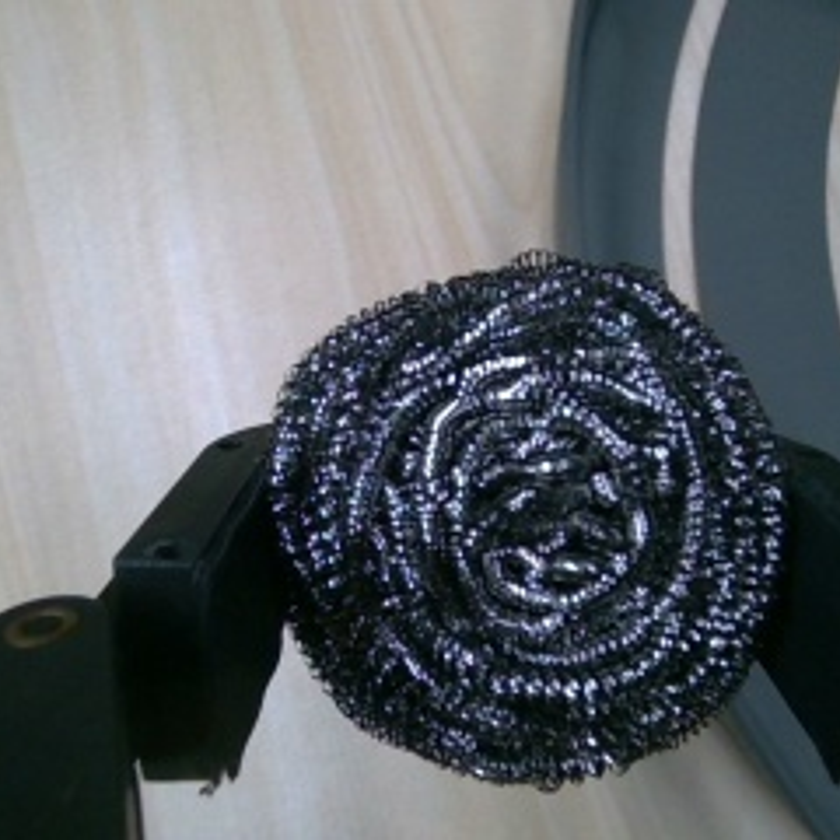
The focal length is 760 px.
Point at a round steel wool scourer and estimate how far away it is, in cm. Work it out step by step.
Position in the image: (530, 463)
Edge pixels: (453, 282), (609, 768)
Span in pixels = sqrt((609 - 453)^2 + (768 - 282)^2) = 510 px
Actual span ≈ 4.6 cm
Depth = focal length * actual span / span in pixels = 760 * 4.6 / 510 = 6.9 cm
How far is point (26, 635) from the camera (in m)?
0.07
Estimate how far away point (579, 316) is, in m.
0.07
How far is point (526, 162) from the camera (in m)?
0.20
